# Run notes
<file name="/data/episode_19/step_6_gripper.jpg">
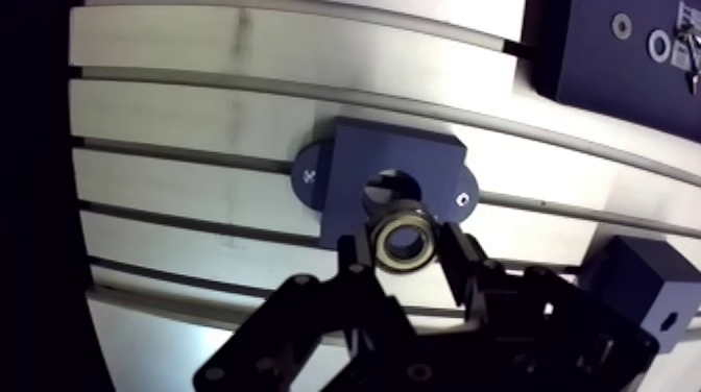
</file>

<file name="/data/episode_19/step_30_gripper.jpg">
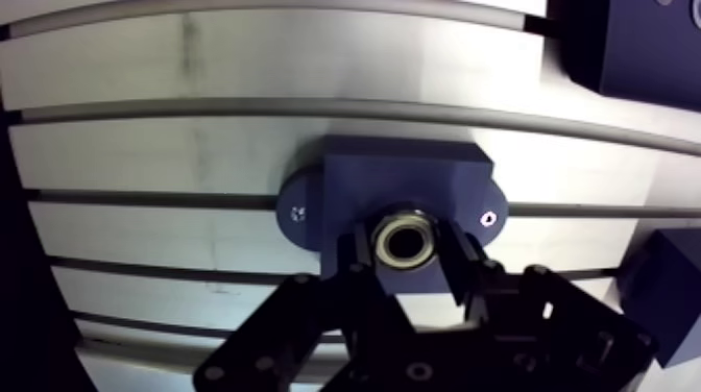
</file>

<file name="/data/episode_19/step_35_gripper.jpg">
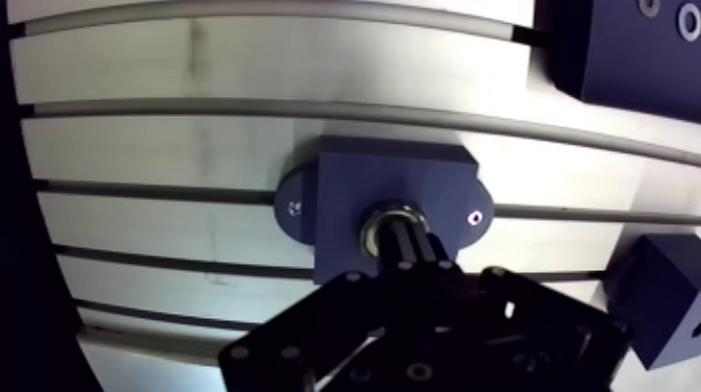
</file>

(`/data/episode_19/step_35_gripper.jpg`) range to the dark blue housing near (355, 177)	181 mm.
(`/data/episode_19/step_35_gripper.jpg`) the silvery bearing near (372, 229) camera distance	184 mm.
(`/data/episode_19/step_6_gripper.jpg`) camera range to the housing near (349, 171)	222 mm.
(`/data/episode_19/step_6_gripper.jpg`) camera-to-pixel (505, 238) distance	268 mm.
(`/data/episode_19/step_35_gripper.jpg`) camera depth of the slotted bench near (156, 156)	201 mm.
